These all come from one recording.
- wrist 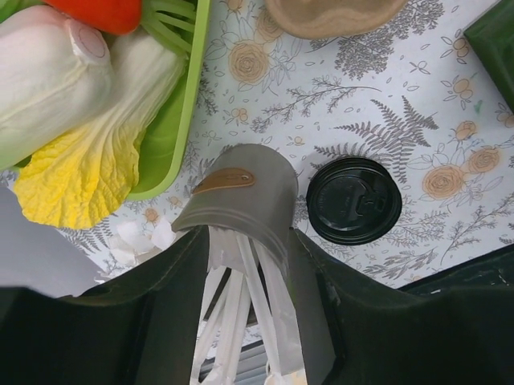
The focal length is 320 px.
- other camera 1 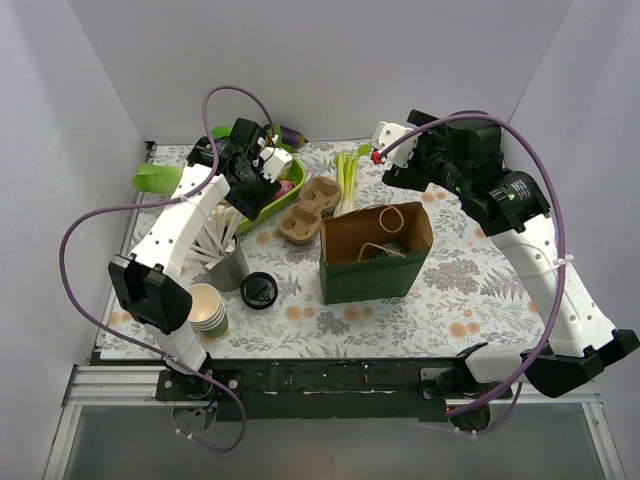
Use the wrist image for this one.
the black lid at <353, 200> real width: 3.6 inches
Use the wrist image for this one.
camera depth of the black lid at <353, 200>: 12.8 inches
